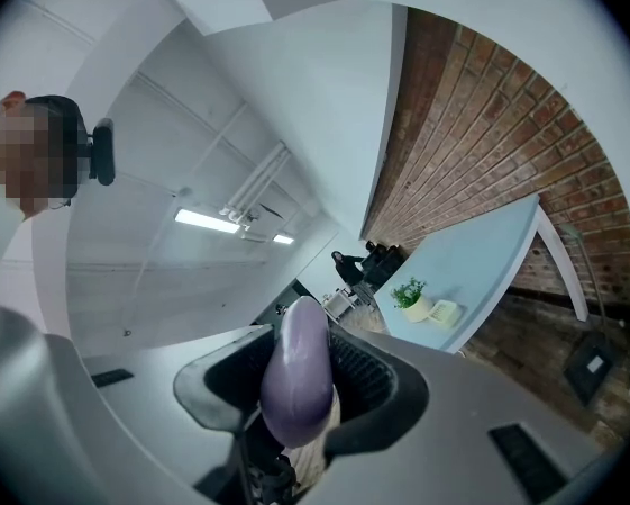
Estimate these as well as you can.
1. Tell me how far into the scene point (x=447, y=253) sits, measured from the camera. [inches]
About 33.1 in from the camera.
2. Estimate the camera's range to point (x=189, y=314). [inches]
I'd say 142.5 in.
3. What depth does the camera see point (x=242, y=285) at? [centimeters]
The depth is 558.6 cm.
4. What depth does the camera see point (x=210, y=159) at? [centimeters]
175.8 cm or so.
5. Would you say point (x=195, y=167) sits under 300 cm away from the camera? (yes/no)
yes
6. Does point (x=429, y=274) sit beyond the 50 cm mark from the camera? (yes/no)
yes
